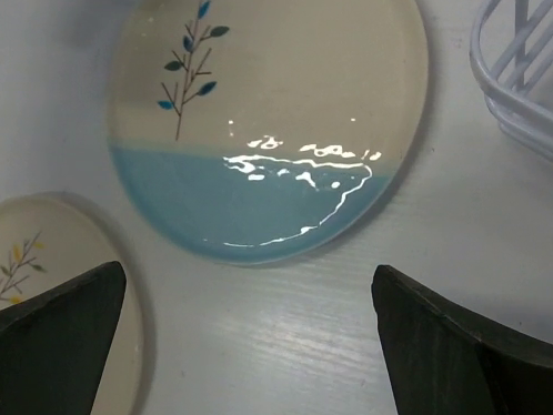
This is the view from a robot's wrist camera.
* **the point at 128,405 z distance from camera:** 28 centimeters
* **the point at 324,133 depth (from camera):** 25 centimeters
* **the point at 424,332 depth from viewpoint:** 10 centimeters
